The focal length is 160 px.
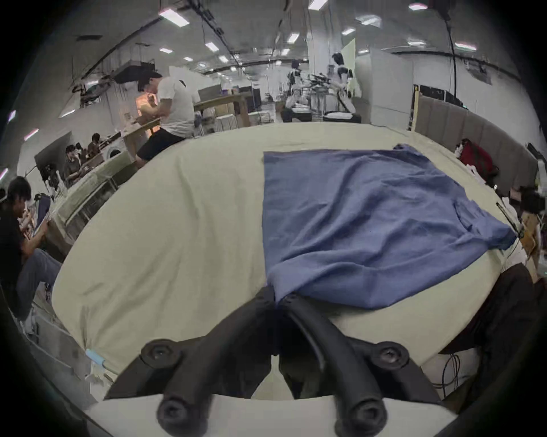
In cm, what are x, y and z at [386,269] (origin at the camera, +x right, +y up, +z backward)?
(13.7, -6.2, -16.2)

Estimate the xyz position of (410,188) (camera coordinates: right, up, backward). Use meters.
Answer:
(0.313, 0.070, -0.281)

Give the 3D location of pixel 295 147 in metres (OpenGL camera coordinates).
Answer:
(0.072, 0.245, -0.518)

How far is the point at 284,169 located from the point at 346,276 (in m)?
0.300

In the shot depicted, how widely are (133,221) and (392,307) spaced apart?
515 millimetres

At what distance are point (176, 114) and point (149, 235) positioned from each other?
1.379m

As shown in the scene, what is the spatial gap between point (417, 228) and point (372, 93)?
339.8 centimetres

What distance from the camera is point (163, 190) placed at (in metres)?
0.394

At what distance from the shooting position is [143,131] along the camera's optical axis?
137.4cm

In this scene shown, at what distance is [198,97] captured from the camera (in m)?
1.555

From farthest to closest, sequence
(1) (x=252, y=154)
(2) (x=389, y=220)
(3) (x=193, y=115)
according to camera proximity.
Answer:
(3) (x=193, y=115)
(1) (x=252, y=154)
(2) (x=389, y=220)

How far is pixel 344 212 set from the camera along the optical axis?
234mm

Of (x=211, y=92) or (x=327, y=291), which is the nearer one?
(x=327, y=291)

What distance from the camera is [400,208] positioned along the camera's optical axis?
0.236 m

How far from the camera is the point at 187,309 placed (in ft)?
0.510

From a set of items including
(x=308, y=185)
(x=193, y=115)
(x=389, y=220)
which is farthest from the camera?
(x=193, y=115)

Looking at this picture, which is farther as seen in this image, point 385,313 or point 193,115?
point 193,115

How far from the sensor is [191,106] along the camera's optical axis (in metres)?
1.172

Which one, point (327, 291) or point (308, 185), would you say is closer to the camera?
point (327, 291)

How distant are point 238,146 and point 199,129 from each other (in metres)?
2.379

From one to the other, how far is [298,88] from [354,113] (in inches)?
51.46

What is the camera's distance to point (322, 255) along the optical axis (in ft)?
0.553

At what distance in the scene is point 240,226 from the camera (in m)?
0.253
